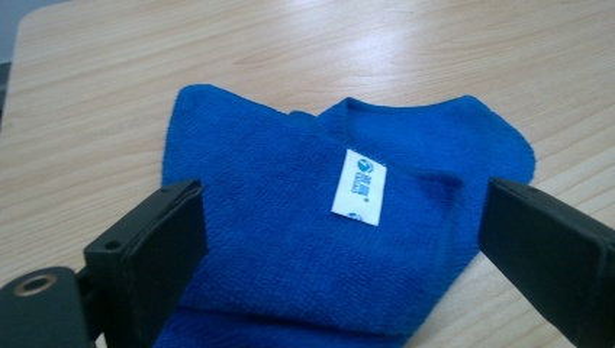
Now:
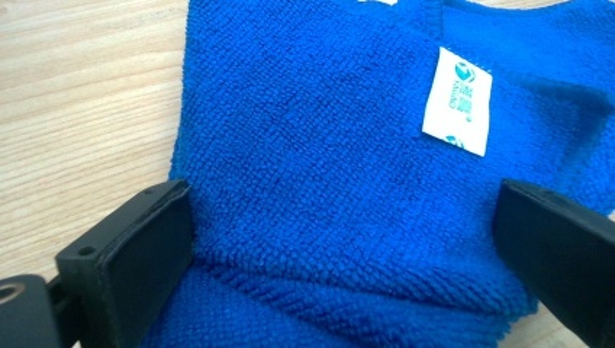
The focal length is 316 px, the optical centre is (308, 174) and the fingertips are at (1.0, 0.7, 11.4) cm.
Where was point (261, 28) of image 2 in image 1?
[221, 137]
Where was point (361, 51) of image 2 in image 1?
[290, 156]
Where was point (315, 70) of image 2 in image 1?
[258, 168]
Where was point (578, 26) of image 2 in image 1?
[459, 119]
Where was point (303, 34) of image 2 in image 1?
[251, 141]
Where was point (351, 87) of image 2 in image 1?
[282, 181]
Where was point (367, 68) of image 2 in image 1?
[294, 168]
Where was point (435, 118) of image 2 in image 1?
[341, 201]
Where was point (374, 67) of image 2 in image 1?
[299, 167]
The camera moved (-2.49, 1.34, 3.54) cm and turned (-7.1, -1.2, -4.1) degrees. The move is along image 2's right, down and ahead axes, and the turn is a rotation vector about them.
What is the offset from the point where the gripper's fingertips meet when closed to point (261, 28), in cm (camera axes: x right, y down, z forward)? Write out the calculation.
In image 1: (221, 137)
Lens distortion: small
Corrected for the turn = (221, 137) rotated by (7.1, 1.2, 4.1) degrees = (230, 91)
Disparity in y = 91 - 28 = 63 px
Pixels from centre = 91 - 174 = -83 px
Depth = (focal length × move down - pixels from centre × move ahead) / disparity = (316 × 1.34 - (-83) × 3.54) / 63 = (423.44 - (-293.82)) / 63 = 717.26 / 63 = 11.4 cm
Right of the camera = (x - centre x) × depth / focal length = (261 - 308) × 11.4 / 316 = -1.7 cm
Down from the camera = (y - centre y) × depth / focal length = (28 - 174) × 11.4 / 316 = -5.3 cm
From the fingertips = (right, down, depth) - fingertips = (-1.7, -5.3, 11.4) - (1.0, 0.7, 11.4) = (-2.7, -6.0, 0.0) cm
Between the fingers? no
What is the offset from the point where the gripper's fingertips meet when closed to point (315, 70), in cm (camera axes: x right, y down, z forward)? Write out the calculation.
In image 1: (258, 168)
Lens distortion: small
Corrected for the turn = (258, 168) rotated by (7.1, 1.2, 4.1) degrees = (266, 125)
Disparity in y = 125 - 70 = 55 px
Pixels from centre = 125 - 174 = -49 px
Depth = (focal length × move down - pixels from centre × move ahead) / disparity = (316 × 1.34 - (-49) × 3.54) / 55 = (423.44 - (-173.46)) / 55 = 596.9 / 55 = 10.9 cm
Right of the camera = (x - centre x) × depth / focal length = (315 - 308) × 10.9 / 316 = 0.2 cm
Down from the camera = (y - centre y) × depth / focal length = (70 - 174) × 10.9 / 316 = -3.6 cm
From the fingertips = (right, down, depth) - fingertips = (0.2, -3.6, 10.9) - (1.0, 0.7, 11.4) = (-0.8, -4.3, -0.5) cm
Between the fingers? no
